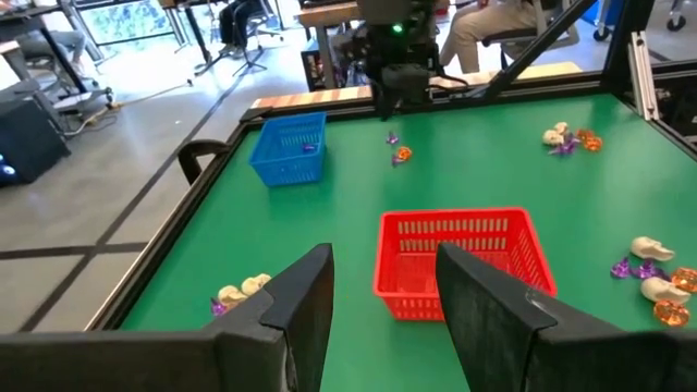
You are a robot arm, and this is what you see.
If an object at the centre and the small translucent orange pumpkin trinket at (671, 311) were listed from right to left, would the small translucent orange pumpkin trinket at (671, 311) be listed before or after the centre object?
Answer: before
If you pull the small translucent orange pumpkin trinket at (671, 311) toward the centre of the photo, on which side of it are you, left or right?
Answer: left
